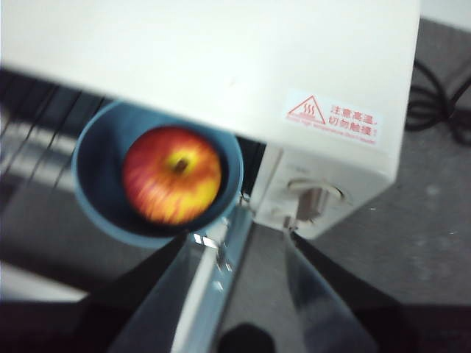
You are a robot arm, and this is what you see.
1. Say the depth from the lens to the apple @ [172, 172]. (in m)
0.228m.
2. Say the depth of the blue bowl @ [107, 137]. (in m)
0.258m.
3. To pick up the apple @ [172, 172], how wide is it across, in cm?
6.9cm.
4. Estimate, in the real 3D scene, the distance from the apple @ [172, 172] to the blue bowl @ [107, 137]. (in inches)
2.7in.
